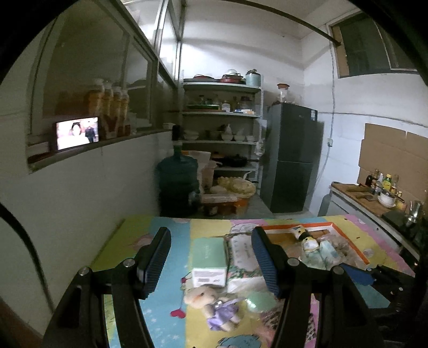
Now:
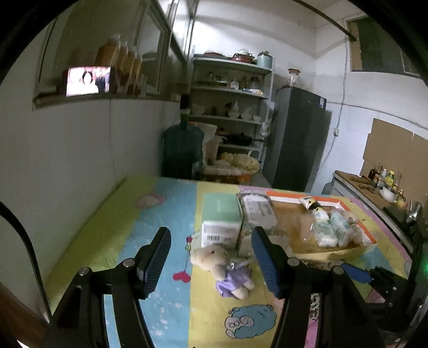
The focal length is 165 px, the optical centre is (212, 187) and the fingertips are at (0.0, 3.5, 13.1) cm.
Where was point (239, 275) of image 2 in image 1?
[226, 312]
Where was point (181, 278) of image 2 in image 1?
[177, 315]
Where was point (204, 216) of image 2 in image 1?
[193, 262]
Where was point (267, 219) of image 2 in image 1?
[252, 259]
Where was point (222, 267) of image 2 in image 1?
[211, 306]
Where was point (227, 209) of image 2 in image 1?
[214, 254]
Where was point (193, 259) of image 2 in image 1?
[186, 300]
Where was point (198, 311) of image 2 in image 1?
[193, 342]
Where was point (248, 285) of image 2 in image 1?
[235, 320]
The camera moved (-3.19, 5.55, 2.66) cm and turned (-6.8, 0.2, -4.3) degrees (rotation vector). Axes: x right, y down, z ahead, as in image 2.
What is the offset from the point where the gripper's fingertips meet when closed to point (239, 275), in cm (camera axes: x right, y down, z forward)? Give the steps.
Match in image 1: (226, 312)
Lens distortion: too large to triangulate
Depth by eye ≈ 21.0 cm
Right of the camera ≈ 3.9 cm
Down from the camera ≈ 12.6 cm
Offset = (right, down, depth) − fingertips = (3.9, 12.6, 21.0) − (0.0, 3.5, 13.1) = (3.9, 9.1, 7.9) cm
Would the fingertips close on that exact spot? no
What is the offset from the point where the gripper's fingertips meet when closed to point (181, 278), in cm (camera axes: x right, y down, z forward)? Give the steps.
Match in image 1: (177, 315)
Lens distortion: too large to triangulate
Depth by eye ≈ 22.3 cm
Right of the camera ≈ -4.8 cm
Down from the camera ≈ 14.1 cm
Offset = (right, down, depth) − fingertips = (-4.8, 14.1, 22.3) − (0.0, 3.5, 13.1) = (-4.8, 10.6, 9.2) cm
Would the fingertips close on that exact spot? no
